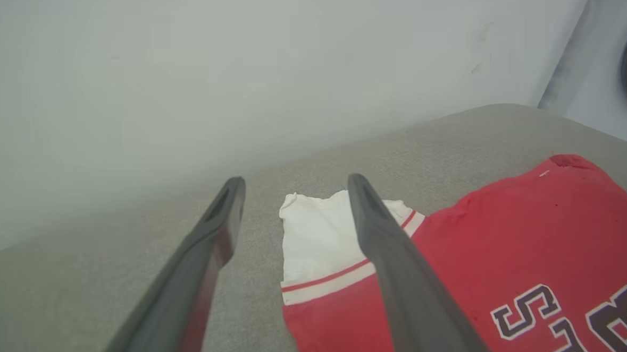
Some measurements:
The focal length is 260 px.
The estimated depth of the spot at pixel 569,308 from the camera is 0.213 m.
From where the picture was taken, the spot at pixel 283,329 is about 0.211 m away.
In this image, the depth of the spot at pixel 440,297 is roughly 0.062 m.
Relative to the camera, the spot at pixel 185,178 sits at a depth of 0.517 m.
